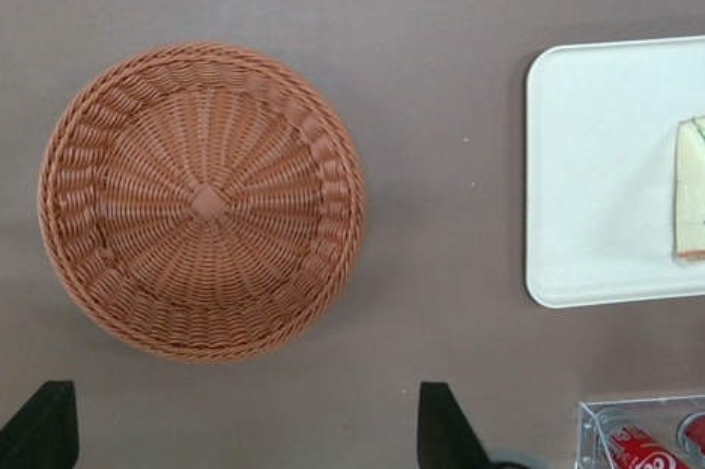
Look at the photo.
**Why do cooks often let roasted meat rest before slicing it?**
To keep it juicy

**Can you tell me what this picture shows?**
A brown wicker basket sits on a grey surface beside a white tray with some food on it, with red cans in a clear container at the lower right and two dark gripper fingers at the bottom edge.

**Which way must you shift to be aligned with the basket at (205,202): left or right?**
Left

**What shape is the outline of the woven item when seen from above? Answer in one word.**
Round

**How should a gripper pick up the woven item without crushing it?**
Gently pinch its rim

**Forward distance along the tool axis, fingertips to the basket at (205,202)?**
About 0.406 metres

